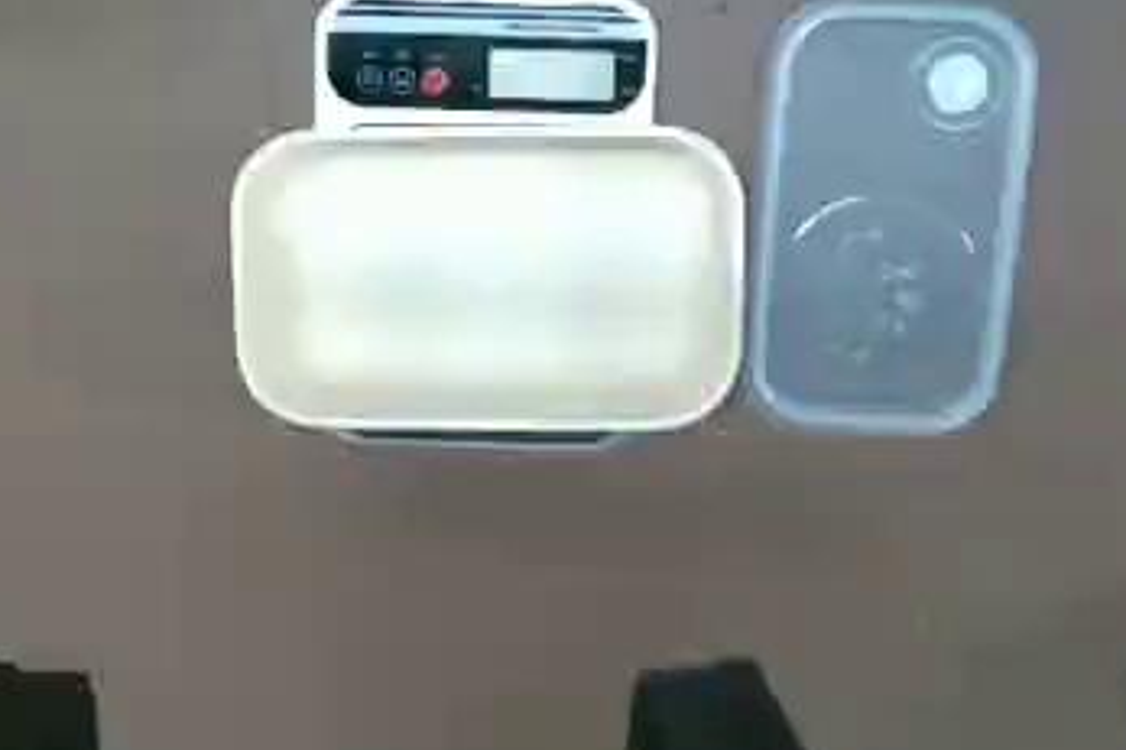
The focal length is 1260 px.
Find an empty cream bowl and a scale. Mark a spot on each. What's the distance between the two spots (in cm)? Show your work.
Empty cream bowl: pixel (488, 280), depth: about 54.3 cm
Scale: pixel (488, 60), depth: about 54.9 cm
Gap across the image: about 9.6 cm
Depth gap = 54.9 - 54.3 = 0.6 cm
Distance = sqrt(gap across the image^2 + depth gap^2) = sqrt(9.6^2 + 0.6^2) = 9.6 cm
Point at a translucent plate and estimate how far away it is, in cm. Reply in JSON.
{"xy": [897, 212], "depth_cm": 56.1}
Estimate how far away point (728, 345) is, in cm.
48.6
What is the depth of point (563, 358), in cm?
54.1
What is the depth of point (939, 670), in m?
0.60
